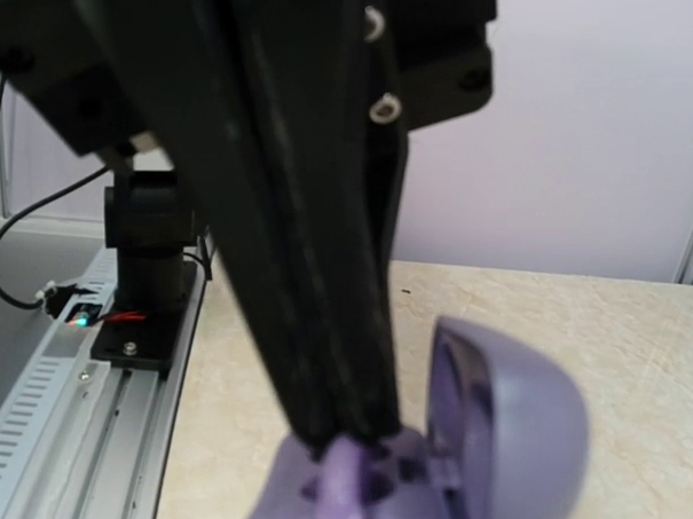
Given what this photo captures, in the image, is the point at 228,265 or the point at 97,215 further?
the point at 97,215

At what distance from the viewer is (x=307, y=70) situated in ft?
0.239

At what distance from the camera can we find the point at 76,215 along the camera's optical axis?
72.3 cm

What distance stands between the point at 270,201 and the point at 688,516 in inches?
17.73

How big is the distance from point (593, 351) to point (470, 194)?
0.276 meters

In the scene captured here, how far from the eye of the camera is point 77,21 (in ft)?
0.297

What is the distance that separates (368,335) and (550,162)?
2.506ft

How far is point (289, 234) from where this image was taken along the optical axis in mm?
73

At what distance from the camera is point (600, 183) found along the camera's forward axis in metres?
0.792

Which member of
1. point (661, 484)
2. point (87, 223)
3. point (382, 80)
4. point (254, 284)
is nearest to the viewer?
point (254, 284)

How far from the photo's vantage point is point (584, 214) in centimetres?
81.0

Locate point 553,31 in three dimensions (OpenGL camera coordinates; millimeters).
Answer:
(264, 290, -694)

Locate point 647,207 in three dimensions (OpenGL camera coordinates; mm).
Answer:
(452, 78, -820)

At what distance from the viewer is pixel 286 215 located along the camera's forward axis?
0.073 meters

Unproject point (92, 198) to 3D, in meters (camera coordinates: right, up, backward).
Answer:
(-0.329, 0.079, -0.719)

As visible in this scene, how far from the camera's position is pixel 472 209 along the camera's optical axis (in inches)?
30.89

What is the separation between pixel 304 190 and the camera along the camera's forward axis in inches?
2.84

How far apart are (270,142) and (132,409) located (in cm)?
39.4

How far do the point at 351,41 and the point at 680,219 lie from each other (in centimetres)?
92.5

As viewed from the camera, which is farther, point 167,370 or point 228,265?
point 167,370

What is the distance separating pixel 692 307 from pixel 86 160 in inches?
33.01

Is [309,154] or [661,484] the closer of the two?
[309,154]

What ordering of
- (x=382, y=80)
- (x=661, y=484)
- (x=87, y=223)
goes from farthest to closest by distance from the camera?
1. (x=87, y=223)
2. (x=661, y=484)
3. (x=382, y=80)
